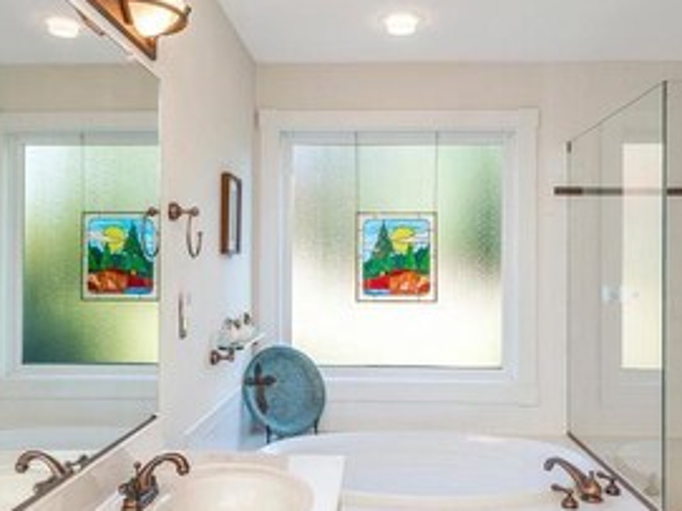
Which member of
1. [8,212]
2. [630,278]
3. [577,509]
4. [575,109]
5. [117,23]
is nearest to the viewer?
[8,212]

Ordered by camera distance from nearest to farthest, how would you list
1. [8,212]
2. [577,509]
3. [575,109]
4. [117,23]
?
[8,212]
[117,23]
[577,509]
[575,109]

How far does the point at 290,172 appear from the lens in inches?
125

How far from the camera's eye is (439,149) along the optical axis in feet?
10.3

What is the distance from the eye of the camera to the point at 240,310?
276 cm

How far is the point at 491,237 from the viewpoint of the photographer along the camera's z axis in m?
3.08

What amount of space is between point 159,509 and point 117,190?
797mm

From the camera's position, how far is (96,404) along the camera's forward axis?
1.43 m

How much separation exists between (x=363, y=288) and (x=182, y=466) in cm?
176

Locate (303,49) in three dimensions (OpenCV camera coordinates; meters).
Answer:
(-0.17, -0.98, 2.94)

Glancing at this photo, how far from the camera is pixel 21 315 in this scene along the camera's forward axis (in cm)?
123

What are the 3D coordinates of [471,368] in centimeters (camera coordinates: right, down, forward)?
(70, 62, 305)

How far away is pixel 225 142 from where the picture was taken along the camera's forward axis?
2522mm

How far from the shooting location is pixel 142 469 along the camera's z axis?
1.38 meters

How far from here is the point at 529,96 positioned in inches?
119

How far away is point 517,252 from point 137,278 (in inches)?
78.7

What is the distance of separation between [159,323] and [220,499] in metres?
0.53

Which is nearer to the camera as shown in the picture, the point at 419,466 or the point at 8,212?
the point at 8,212

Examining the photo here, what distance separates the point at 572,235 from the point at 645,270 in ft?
1.70

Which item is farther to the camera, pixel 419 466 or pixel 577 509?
pixel 419 466

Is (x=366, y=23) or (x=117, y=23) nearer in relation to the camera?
(x=117, y=23)

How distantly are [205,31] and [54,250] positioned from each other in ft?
4.04

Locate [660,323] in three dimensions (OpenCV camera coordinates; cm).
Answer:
(125, 28, 224)
